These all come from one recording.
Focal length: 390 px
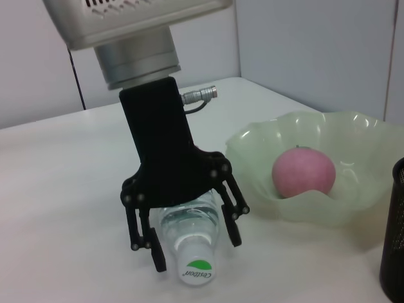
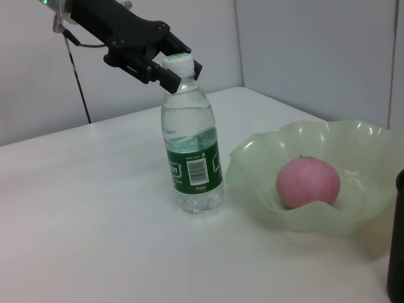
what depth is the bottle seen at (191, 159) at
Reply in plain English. Roughly 421 millimeters from the viewpoint.
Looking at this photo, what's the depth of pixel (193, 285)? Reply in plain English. The depth is 361 millimeters.
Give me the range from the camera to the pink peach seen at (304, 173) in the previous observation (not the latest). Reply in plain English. 409 millimeters.
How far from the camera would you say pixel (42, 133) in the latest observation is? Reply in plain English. About 817 millimeters from the camera.
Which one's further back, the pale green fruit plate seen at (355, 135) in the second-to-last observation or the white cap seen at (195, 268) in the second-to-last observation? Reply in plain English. The farther one is the pale green fruit plate.
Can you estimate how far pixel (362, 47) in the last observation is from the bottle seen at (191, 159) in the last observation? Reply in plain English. About 323 millimeters.
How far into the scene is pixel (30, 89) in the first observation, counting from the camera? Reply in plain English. It's about 782 millimeters away.
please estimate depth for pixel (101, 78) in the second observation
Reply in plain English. Its depth is about 817 millimeters.
